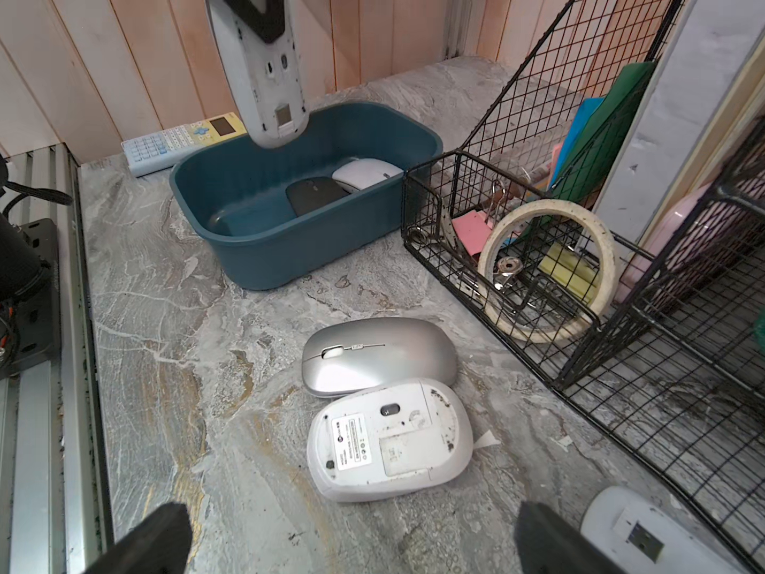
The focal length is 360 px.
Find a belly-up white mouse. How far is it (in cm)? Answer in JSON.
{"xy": [392, 438], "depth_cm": 20.9}
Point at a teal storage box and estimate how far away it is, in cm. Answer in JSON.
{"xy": [231, 181], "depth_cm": 38.5}
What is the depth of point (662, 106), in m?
0.234
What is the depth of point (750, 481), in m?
0.211
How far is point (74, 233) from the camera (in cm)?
40.5
